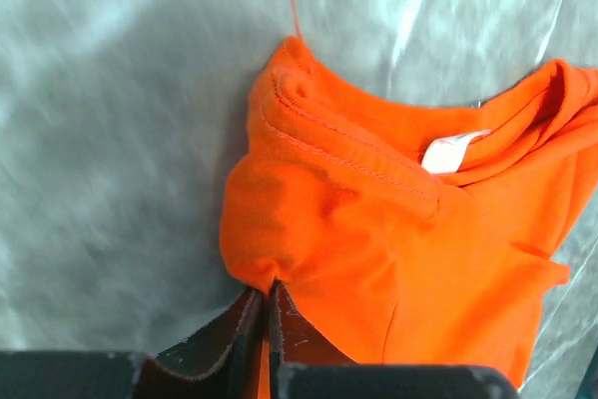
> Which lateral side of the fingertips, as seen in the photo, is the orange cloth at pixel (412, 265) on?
right
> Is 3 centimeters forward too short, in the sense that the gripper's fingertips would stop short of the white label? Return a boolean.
True
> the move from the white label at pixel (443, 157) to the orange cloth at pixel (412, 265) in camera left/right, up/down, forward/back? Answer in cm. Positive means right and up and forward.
-0.9, -5.0, 1.5
